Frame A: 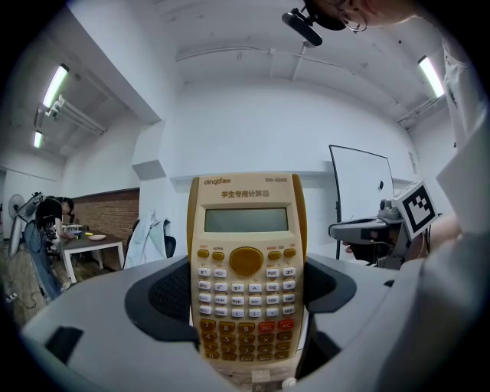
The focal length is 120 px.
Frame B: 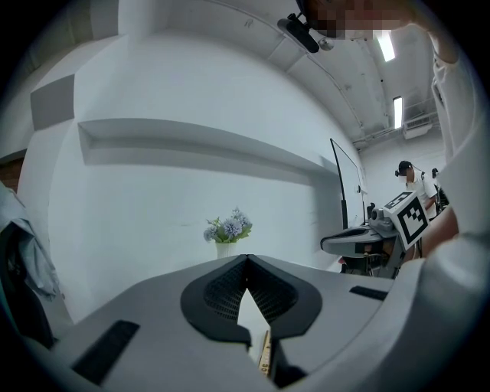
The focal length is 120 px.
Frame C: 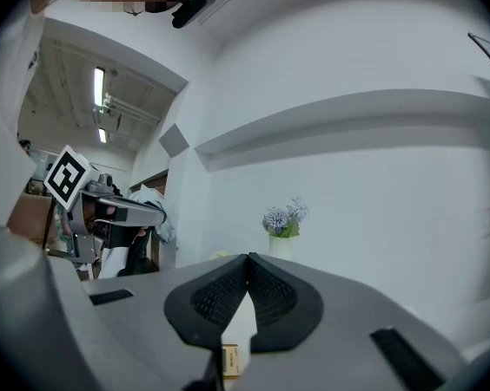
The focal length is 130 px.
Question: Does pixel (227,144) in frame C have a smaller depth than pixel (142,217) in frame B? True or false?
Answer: False

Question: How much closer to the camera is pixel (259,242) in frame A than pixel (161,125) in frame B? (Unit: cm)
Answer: 29.2 centimetres

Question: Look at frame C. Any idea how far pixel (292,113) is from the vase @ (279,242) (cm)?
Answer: 49.0 centimetres

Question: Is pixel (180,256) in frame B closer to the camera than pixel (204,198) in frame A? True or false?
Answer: False

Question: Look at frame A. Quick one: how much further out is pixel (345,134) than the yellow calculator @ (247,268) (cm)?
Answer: 101.2 centimetres

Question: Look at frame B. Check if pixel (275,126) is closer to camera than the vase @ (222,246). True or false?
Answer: False

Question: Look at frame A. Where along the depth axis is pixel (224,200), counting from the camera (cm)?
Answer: 9.4 centimetres

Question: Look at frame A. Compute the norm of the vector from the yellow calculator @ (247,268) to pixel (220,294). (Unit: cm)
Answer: 3.3 centimetres

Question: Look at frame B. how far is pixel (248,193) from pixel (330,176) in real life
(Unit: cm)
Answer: 122.7 centimetres

